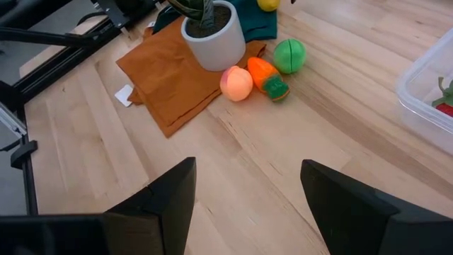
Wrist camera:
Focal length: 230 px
Query: Suppose the picture is rotated 180 degrees. Which side of the gripper would the green ball at <290, 52> then be on, left or right?
Options: left | right
Result: left
Query: If someone crossed the green ball at <290, 52> over to the gripper's opposite side, would it move right or left as seen by the camera?
Options: left | right
Result: left
